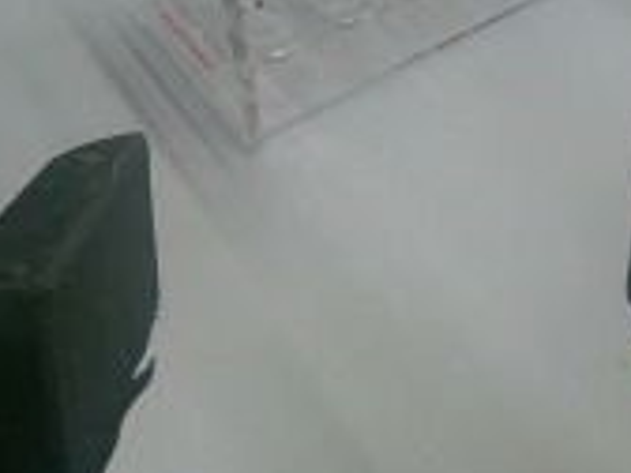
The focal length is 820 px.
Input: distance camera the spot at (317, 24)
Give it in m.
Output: Roughly 0.225 metres from the viewpoint.
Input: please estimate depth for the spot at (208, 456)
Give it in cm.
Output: 18.6 centimetres, roughly.
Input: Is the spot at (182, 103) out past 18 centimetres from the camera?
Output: yep
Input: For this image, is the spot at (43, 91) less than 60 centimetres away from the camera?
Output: yep
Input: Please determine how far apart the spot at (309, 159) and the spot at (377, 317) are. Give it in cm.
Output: About 5.5 centimetres.
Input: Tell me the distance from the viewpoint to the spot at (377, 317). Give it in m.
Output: I'd say 0.204 metres.
